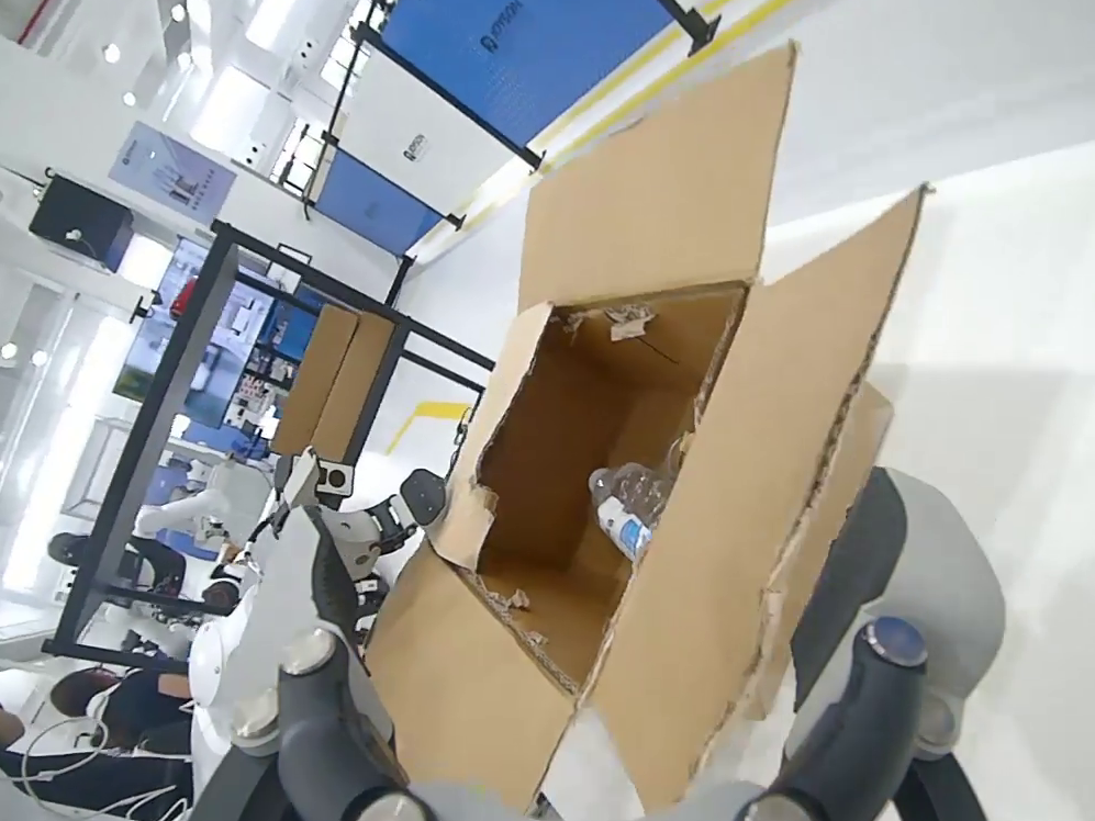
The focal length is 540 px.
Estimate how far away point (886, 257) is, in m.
0.164
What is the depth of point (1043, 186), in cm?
31.3
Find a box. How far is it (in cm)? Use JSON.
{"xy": [648, 336], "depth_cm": 42.0}
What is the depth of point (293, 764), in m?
0.067
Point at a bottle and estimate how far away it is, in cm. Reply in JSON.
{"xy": [628, 497], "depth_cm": 45.8}
